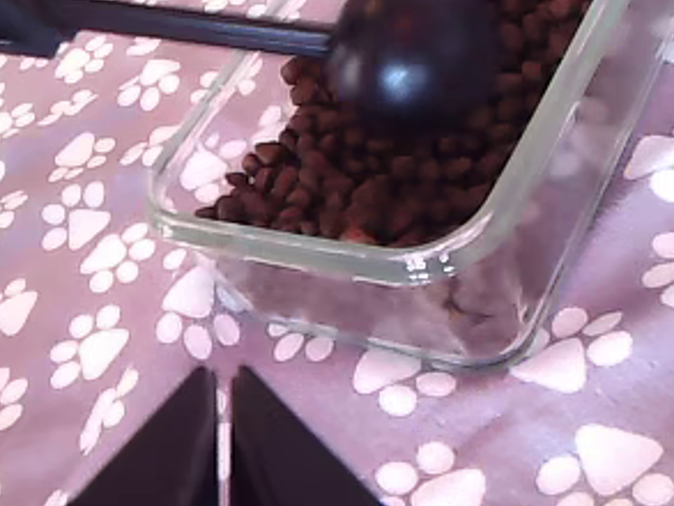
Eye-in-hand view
point [129, 307] depth (m): 0.375
point [58, 265] depth (m): 0.409
point [332, 37] depth (m): 0.300
point [412, 320] depth (m): 0.284
point [578, 422] depth (m): 0.282
point [438, 286] depth (m): 0.262
point [274, 221] observed depth (m): 0.306
